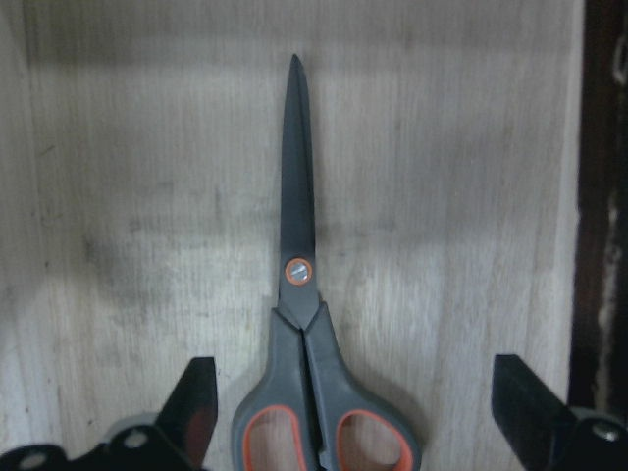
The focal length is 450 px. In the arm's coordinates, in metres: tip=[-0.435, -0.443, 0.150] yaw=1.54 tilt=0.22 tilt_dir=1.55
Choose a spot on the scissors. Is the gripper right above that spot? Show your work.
Scissors: at (308, 383)
Spot straight below the gripper: (333, 372)
Gap right in the picture ≈ -0.010 m
Gap up in the picture ≈ -0.005 m
Picture right, in the arm's axes = (cos(yaw), sin(yaw)) = (cos(1.54), sin(1.54)) = (0.031, 1.000)
Picture up, in the arm's axes = (-sin(yaw), cos(yaw)) = (-1.000, 0.031)
Move = gap right × picture right + gap up × picture up = -0.010 × (0.031, 1.000) + (-0.005) × (-1.000, 0.031) = (0.005, -0.010) m
Target = tip + move = (-0.435, -0.443) + (0.005, -0.010) = (-0.430, -0.453) m
Length of the move = √(0.005² + (-0.010)²) = 0.011 m
Lined up (within 0.02 m)? 0.011 < 0.02, so yes
